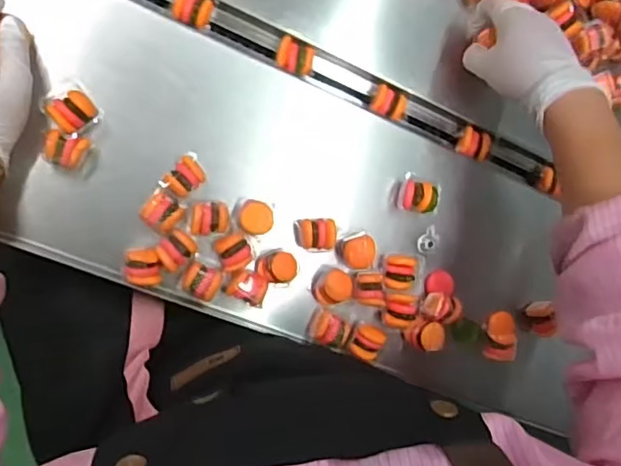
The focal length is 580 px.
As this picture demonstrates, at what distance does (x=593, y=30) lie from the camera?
575 millimetres

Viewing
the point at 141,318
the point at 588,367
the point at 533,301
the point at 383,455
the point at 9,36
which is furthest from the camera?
the point at 533,301

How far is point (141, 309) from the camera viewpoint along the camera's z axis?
55.1 centimetres

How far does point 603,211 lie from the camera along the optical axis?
1.400 ft

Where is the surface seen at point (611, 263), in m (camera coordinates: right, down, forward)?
(0.214, 0.022, 0.414)

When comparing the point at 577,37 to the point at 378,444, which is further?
the point at 577,37

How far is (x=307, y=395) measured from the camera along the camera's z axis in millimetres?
475

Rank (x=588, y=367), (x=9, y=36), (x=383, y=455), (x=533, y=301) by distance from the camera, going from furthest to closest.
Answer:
(x=533, y=301)
(x=9, y=36)
(x=588, y=367)
(x=383, y=455)

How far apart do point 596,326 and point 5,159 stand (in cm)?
45.9

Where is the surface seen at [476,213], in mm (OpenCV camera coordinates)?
(182, -22, 639)

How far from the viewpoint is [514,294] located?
2.020 feet

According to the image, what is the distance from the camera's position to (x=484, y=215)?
24.95 inches

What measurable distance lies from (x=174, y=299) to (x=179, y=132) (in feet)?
2.430

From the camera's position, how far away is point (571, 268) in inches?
17.44

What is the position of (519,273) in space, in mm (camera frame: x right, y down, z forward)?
(218, 42, 609)

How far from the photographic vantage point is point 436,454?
11.90 inches

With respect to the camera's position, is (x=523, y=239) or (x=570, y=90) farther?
(x=523, y=239)

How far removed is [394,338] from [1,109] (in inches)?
15.45

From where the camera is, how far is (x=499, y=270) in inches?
24.67

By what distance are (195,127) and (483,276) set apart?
28.70 inches

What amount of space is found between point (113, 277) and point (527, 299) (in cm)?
40.9

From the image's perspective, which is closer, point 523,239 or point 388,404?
point 388,404

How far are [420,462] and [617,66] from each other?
55.5 cm
